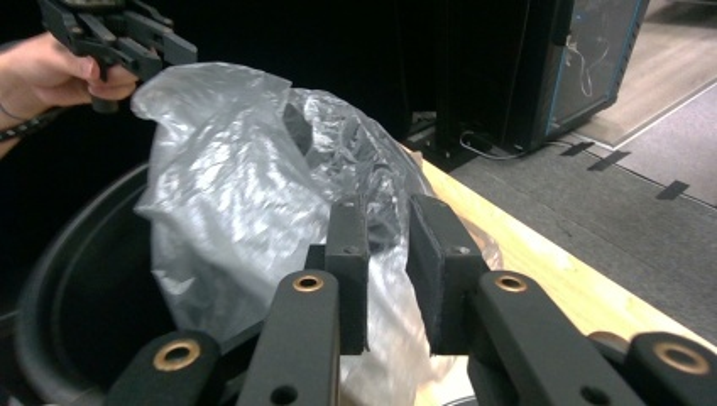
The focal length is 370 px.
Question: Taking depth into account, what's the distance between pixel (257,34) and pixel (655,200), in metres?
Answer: 1.53

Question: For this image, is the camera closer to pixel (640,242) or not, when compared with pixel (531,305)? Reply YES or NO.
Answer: NO

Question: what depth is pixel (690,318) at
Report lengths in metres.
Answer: 1.03

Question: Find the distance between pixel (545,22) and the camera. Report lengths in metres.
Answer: 1.23

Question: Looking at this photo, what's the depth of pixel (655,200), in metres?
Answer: 1.36

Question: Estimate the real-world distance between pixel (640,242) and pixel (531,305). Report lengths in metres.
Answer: 1.50

